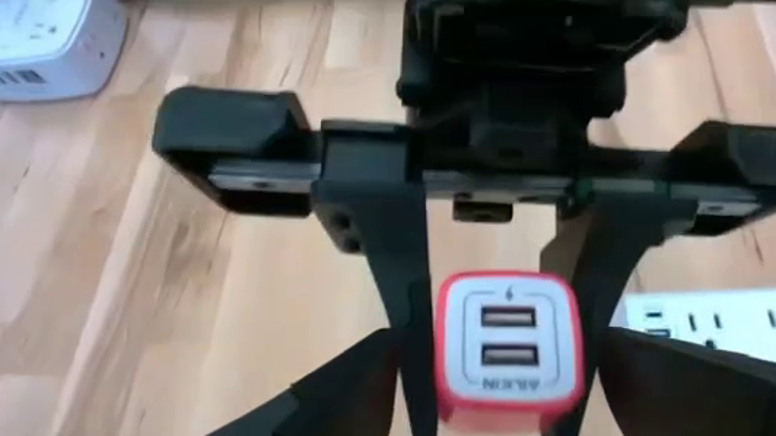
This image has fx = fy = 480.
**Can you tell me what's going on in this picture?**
A black robotic gripper holds a small red and white USB charger above a light wooden surface, with white power outlet units partly visible at the edges.

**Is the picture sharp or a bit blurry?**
A bit blurry

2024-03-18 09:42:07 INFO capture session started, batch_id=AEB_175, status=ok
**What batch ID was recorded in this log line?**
The batch ID was AEB_175.

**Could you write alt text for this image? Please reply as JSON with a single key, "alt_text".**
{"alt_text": "Black gripper holding a red and white two-port USB charger over a wooden surface"}

**Q: lateral offset of the white power strip located at (770,328) from the end effector's fingertips. Answer in a sentence.**
My estimate is 0.15 metres to the right.

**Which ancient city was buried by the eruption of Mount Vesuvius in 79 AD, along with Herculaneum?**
Pompeii was buried along with Herculaneum.

